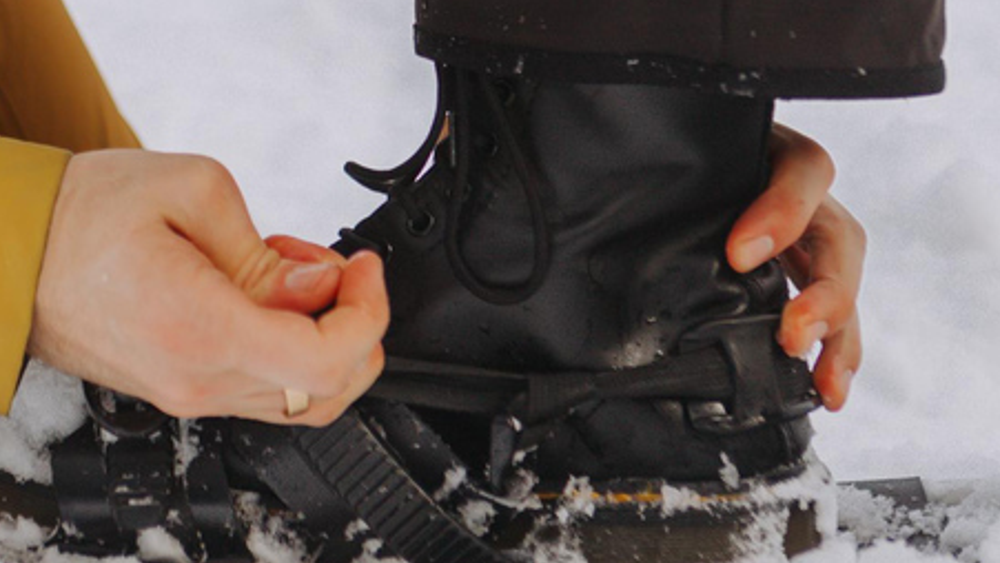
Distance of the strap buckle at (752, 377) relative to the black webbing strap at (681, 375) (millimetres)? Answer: 26 mm
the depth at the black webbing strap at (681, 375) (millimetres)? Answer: 819 mm
